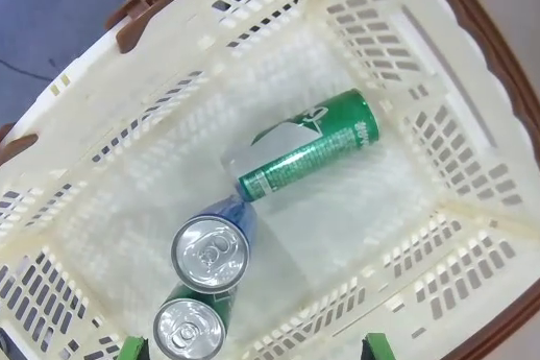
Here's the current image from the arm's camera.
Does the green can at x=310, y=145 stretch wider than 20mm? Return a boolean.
True
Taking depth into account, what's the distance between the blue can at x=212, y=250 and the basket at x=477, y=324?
168mm.
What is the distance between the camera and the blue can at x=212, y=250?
240mm.
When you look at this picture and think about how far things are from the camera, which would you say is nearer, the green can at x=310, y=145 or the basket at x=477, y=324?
The basket.
